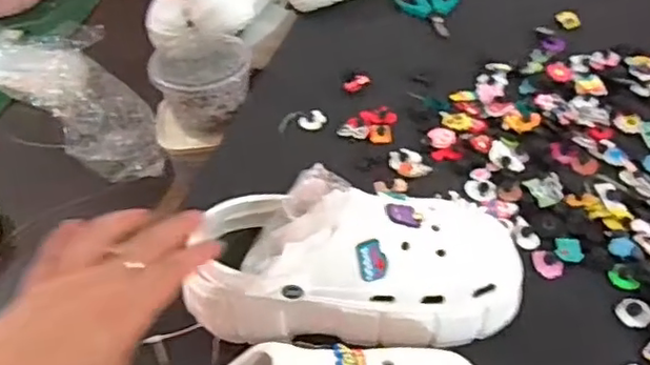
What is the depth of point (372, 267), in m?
0.43
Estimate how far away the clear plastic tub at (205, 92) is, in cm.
76.1
